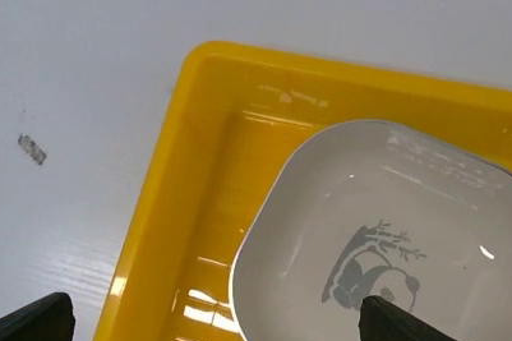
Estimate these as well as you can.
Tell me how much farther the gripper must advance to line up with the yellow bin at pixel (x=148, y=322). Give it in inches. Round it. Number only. 3
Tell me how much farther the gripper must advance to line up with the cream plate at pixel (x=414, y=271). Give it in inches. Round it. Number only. 4
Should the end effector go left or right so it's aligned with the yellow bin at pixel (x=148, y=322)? left
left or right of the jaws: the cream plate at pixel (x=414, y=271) right
